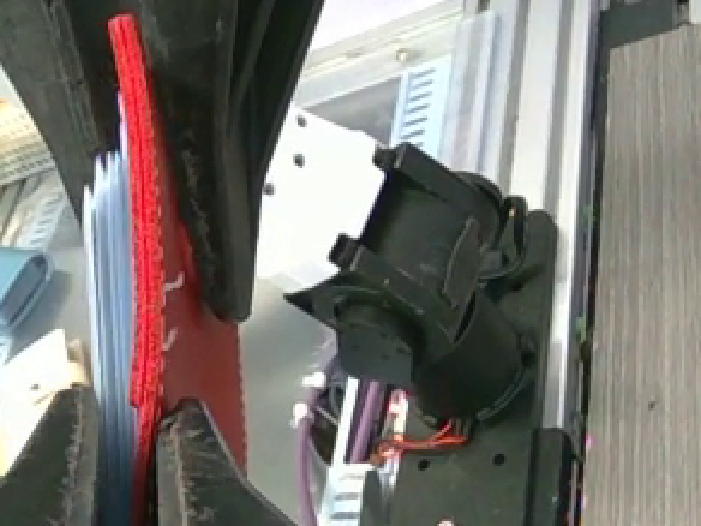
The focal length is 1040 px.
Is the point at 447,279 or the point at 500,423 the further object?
the point at 500,423

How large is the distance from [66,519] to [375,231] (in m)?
0.357

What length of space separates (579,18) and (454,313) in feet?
0.994

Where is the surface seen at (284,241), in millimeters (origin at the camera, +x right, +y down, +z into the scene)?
(-29, -9, 439)

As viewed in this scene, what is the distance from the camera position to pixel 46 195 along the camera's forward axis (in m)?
0.928

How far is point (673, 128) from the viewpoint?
1.948 feet

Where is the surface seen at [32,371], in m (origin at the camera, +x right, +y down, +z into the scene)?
(-0.232, 0.079, 0.732)

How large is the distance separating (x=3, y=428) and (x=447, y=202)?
412 mm

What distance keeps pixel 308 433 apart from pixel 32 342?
0.311 m

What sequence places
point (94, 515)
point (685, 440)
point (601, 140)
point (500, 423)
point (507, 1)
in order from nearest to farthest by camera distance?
point (94, 515), point (685, 440), point (500, 423), point (601, 140), point (507, 1)

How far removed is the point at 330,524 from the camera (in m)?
0.551

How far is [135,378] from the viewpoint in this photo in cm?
13.1

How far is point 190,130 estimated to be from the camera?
170mm

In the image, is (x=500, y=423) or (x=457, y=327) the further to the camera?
(x=500, y=423)

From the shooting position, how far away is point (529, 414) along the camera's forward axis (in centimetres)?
52.0

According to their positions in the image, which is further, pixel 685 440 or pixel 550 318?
pixel 550 318

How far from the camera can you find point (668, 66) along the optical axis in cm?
62.2

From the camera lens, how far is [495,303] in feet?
1.708

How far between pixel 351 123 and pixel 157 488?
0.656 metres

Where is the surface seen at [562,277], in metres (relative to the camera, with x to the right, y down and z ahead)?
(0.106, 0.008, 0.568)

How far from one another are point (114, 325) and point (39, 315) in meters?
0.714

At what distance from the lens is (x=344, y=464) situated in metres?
0.570

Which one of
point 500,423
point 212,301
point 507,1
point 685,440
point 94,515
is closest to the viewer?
point 94,515
